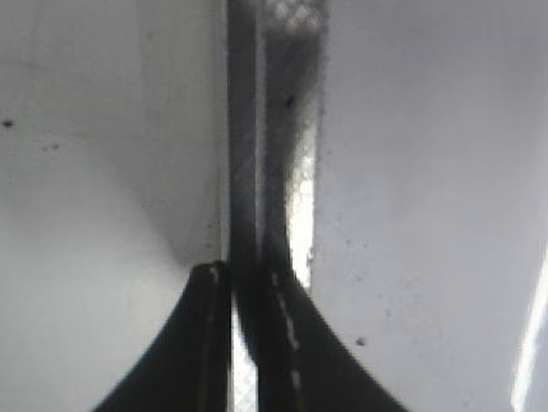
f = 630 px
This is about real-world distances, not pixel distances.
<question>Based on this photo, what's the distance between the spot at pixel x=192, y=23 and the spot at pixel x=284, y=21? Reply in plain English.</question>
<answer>From the spot at pixel x=192, y=23 to the spot at pixel x=284, y=21 it is 0.015 m.</answer>
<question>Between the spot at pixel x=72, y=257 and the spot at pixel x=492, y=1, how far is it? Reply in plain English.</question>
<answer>Between the spot at pixel x=492, y=1 and the spot at pixel x=72, y=257, the distance is 0.086 m.</answer>
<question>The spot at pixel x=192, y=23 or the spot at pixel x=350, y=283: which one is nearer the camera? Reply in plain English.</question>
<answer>Of the spot at pixel x=350, y=283 and the spot at pixel x=192, y=23, the one nearer the lens is the spot at pixel x=192, y=23.</answer>
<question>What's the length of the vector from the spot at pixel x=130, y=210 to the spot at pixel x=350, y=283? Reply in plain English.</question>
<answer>The real-world distance between the spot at pixel x=130, y=210 and the spot at pixel x=350, y=283 is approximately 0.045 m.</answer>
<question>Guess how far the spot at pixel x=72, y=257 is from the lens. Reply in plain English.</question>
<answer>The range from the camera to the spot at pixel x=72, y=257 is 0.118 m.</answer>
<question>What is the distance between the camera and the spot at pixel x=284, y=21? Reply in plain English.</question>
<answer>The camera's distance to the spot at pixel x=284, y=21 comes out to 0.100 m.</answer>
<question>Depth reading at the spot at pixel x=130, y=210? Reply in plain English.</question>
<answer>The camera depth at the spot at pixel x=130, y=210 is 0.115 m.</answer>
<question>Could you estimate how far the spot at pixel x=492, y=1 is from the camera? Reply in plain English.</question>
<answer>Looking through the camera, the spot at pixel x=492, y=1 is about 0.103 m away.</answer>
